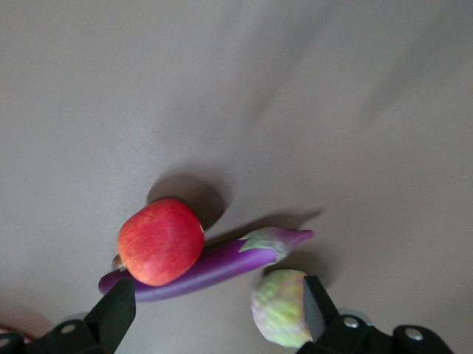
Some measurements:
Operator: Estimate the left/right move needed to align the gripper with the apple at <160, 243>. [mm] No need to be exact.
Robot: 51 mm left
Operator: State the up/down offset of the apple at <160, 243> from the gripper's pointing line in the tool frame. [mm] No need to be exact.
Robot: 1 mm up
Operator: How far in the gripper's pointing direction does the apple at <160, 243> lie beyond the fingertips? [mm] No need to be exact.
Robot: 63 mm
